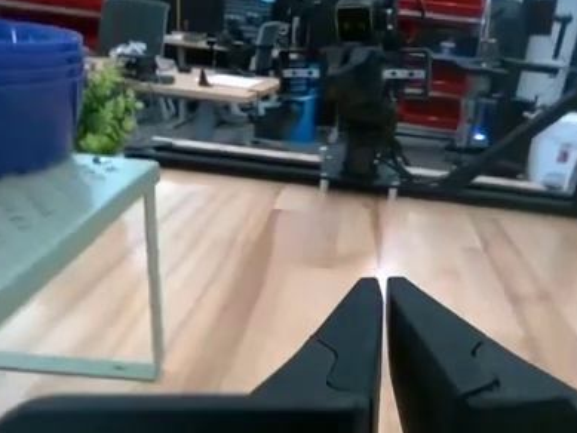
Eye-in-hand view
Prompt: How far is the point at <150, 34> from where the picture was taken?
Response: 129.5 in

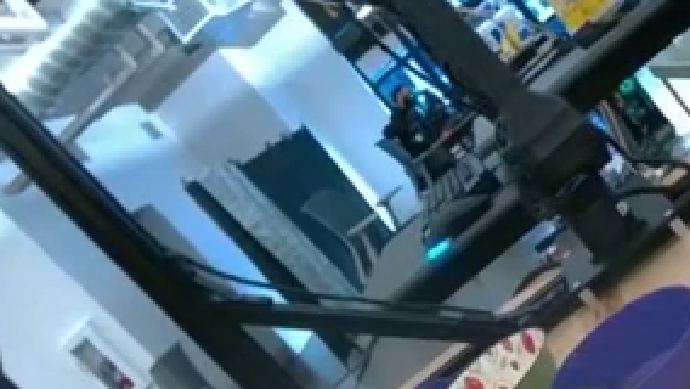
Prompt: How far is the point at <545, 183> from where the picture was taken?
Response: 28.0 in

